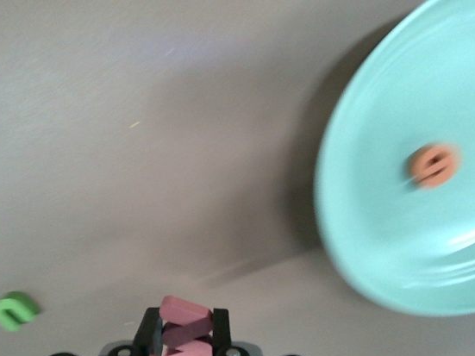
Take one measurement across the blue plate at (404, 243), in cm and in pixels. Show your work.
True span ≈ 16.8 cm
Edge pixels: (400, 23), (400, 310)
Span in the image = 310 − 23 = 287 px
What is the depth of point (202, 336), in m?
0.151
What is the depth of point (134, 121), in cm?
19.2
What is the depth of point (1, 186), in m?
0.202
